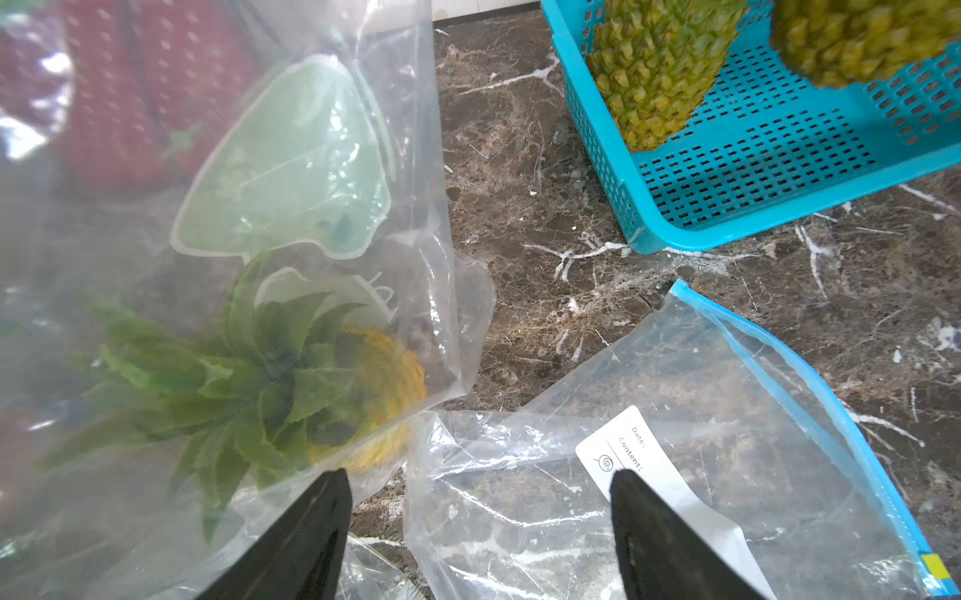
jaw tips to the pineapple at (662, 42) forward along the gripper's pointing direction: 243 mm
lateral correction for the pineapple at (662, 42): right
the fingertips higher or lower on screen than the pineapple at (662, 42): lower
